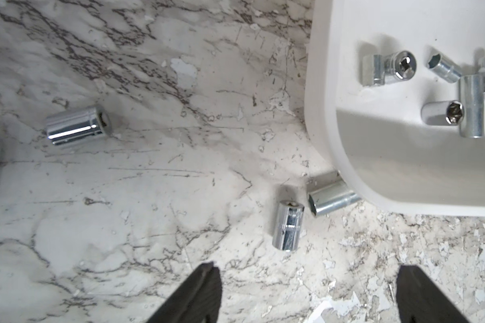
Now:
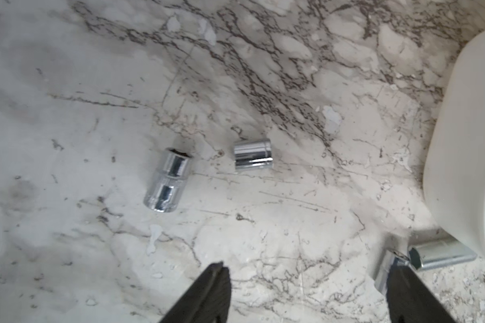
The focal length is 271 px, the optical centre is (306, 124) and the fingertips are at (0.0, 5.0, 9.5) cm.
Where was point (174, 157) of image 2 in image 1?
out of view
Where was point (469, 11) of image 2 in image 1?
out of view
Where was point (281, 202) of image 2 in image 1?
[140, 174]
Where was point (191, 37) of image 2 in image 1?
out of view
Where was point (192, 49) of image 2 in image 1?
out of view
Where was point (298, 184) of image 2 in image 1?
[158, 151]
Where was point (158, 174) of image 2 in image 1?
out of view
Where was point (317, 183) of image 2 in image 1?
[181, 147]
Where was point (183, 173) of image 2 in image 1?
out of view
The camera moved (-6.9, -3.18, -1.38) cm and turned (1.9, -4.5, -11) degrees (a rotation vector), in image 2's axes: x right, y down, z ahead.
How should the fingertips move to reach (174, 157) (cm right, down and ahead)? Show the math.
Match in image 1: out of view, so can't triangulate
Depth by eye ≈ 14.1 cm
Right of the camera = (x − centre x) × depth / focal length = (174 − 306) × 14.1 / 271 = -6.9 cm
Down from the camera = (y − centre y) × depth / focal length = (157 − 124) × 14.1 / 271 = 1.7 cm
Offset = (right, down, depth) − fingertips = (-6.9, 1.7, 14.1) − (0.0, 5.0, 9.5) = (-6.9, -3.3, 4.6) cm
Would closing now pinch that exact spot? no
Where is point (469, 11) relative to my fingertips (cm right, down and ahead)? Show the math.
Match in image 1: out of view, so can't triangulate
Depth by eye ≈ 20.1 cm
Right of the camera ≈ 12.1 cm
Down from the camera ≈ -7.9 cm
Offset = (right, down, depth) − fingertips = (12.1, -7.9, 20.1) − (0.0, 5.0, 9.5) = (12.1, -12.9, 10.6) cm
Would closing now pinch that exact spot? no
